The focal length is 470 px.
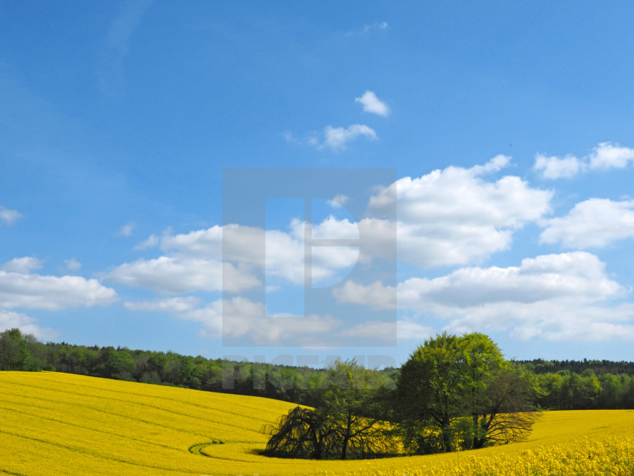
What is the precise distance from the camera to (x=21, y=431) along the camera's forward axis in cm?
3296

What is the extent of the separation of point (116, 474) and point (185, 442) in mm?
12640

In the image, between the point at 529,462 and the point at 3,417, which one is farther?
the point at 3,417

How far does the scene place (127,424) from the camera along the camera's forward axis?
41.5 m

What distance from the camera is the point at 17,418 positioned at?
36629 mm

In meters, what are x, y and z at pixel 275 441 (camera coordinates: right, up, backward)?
(-3.19, -15.88, -36.14)

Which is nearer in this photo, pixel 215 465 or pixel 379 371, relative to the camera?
pixel 215 465

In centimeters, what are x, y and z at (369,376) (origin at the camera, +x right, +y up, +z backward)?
(468, -1249, -4193)

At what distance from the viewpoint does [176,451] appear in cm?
3357

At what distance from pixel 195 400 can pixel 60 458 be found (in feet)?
101

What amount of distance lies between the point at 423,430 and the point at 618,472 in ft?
93.4

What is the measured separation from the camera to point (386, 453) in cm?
3933

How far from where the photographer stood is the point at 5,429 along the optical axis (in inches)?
1295

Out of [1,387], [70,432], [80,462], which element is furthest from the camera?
[1,387]

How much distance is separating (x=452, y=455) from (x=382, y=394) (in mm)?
15716

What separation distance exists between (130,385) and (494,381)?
50643mm

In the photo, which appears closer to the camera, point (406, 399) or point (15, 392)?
point (406, 399)

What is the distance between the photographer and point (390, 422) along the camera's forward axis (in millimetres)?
39718

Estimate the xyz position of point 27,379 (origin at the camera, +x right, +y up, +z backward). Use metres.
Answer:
(-36.38, -17.87, -58.18)

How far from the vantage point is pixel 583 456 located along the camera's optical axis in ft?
43.8

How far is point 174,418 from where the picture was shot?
47.0 metres

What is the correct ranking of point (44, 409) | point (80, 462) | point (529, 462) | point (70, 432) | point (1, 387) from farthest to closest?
point (1, 387), point (44, 409), point (70, 432), point (80, 462), point (529, 462)

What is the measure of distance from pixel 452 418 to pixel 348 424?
8295mm
